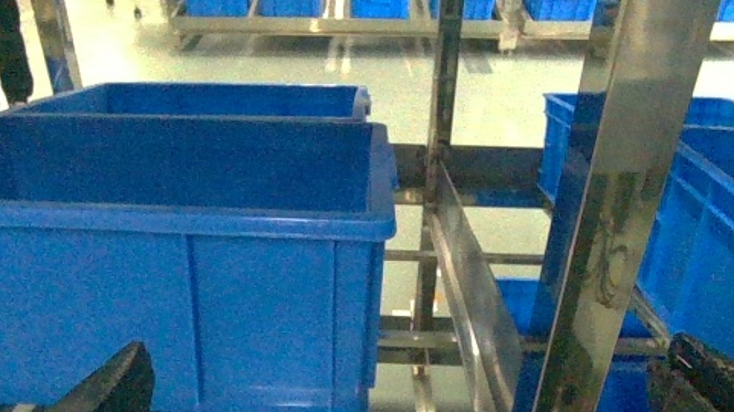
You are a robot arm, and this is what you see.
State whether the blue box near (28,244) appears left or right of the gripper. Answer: left
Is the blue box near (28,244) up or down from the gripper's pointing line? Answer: down
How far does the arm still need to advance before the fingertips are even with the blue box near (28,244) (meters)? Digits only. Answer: 0.280
